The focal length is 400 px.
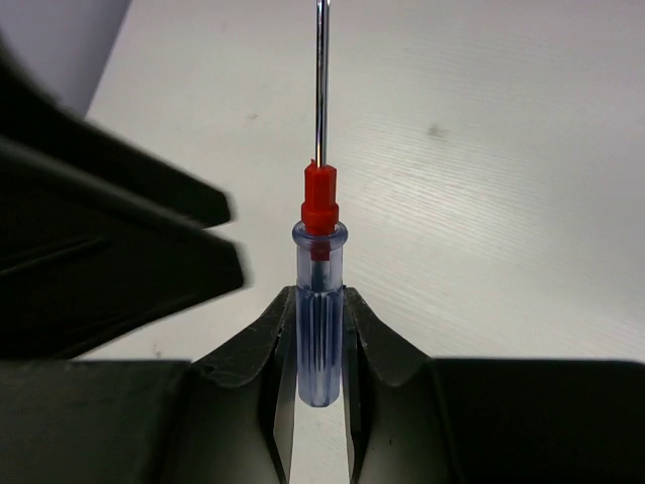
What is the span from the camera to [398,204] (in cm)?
33.5

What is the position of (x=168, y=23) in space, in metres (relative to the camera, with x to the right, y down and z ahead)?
(-0.193, -0.279, 0.505)

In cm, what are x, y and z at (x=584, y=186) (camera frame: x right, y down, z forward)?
(18.8, -3.9, 27.9)

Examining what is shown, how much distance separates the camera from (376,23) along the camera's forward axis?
374 mm

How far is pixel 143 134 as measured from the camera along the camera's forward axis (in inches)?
19.23

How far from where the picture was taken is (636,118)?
0.895ft

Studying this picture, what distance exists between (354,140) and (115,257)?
0.295m

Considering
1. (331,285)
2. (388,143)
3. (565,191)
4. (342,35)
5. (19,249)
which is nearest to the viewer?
(19,249)

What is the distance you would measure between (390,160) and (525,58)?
130 mm

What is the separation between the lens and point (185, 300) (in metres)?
0.105

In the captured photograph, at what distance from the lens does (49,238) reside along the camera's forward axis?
91mm

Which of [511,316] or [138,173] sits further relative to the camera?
[511,316]

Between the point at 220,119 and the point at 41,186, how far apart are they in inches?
14.77

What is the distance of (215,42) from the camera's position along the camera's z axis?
0.463 meters

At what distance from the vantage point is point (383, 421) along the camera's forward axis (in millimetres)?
50

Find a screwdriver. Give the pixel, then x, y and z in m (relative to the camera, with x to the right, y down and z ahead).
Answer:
(320, 252), at (0.001, 0.004, 0.114)

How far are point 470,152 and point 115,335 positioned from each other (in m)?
0.293

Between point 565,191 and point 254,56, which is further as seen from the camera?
point 254,56
